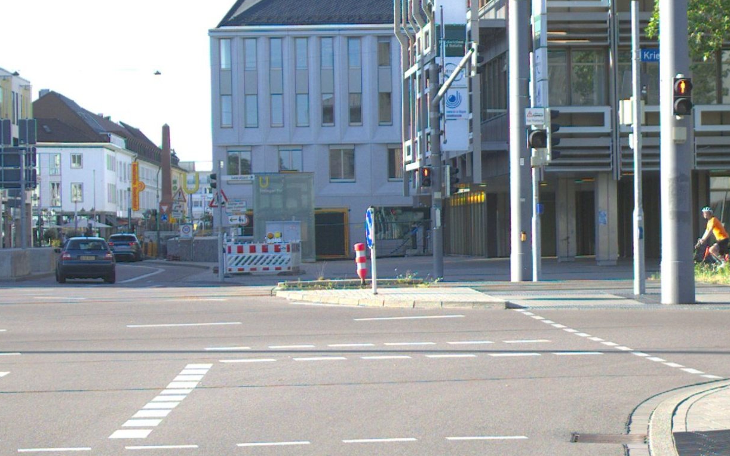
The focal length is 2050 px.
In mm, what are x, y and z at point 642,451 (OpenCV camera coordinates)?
(1787, 1429, 13116)

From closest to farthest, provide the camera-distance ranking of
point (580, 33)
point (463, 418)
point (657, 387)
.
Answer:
point (463, 418) < point (657, 387) < point (580, 33)

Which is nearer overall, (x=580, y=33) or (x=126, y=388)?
(x=126, y=388)

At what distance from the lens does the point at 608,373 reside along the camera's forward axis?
18968mm

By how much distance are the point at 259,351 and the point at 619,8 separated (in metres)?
46.2

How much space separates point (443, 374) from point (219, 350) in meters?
3.85

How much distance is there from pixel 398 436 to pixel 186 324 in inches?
504

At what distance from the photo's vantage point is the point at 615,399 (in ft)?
53.9

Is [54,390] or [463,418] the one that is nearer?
[463,418]

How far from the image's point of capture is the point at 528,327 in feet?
82.1

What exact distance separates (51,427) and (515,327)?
11487mm

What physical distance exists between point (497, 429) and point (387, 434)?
33.7 inches

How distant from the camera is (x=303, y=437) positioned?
13.6 meters

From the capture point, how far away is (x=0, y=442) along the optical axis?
13.5m

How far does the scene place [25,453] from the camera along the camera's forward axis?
42.3 feet

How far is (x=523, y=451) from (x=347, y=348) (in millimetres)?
9204

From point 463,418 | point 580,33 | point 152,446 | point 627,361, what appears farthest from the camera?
point 580,33

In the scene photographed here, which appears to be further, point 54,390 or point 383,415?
point 54,390

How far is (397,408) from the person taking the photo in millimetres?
15518

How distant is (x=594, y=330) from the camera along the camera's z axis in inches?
970

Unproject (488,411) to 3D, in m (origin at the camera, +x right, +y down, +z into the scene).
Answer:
(0.93, 1.37, 15.27)

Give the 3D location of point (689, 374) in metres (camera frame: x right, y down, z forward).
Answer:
(3.02, 1.36, 18.99)

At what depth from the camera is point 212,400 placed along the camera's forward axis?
648 inches
